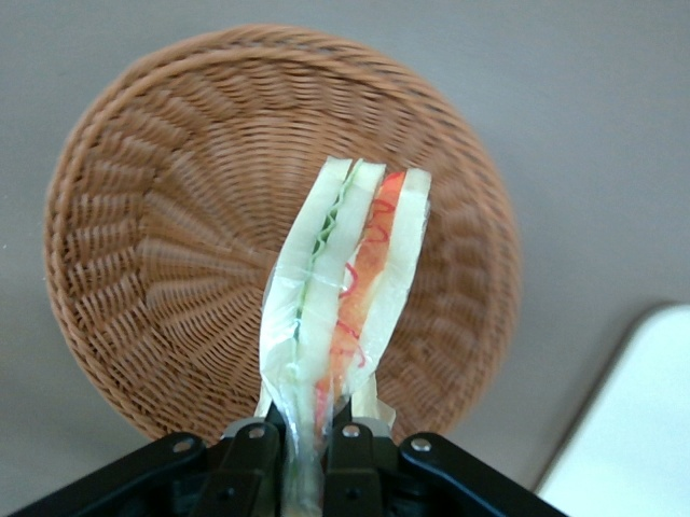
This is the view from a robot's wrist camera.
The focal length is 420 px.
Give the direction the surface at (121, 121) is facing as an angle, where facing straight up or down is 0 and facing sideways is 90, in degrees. 60
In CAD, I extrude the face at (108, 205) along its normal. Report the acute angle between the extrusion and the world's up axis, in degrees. 59
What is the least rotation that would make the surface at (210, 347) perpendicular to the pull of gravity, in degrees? 3
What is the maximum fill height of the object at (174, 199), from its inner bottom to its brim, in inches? 2
